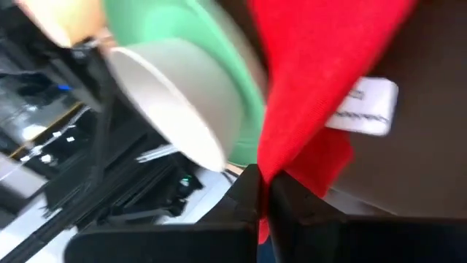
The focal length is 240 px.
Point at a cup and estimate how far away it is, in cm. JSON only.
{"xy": [177, 86], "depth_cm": 18.7}
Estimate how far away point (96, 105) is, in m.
0.960
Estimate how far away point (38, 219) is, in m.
2.736
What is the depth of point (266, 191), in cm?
8.8
